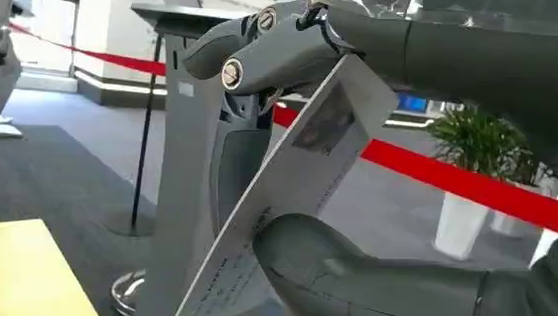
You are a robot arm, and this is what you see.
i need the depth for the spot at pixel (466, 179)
758mm.
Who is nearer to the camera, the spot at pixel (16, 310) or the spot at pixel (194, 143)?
The spot at pixel (16, 310).
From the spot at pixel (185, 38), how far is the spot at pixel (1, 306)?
813mm.
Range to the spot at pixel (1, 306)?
335mm.
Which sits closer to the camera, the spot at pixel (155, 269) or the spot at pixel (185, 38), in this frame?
The spot at pixel (185, 38).
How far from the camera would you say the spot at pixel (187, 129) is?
1114mm.
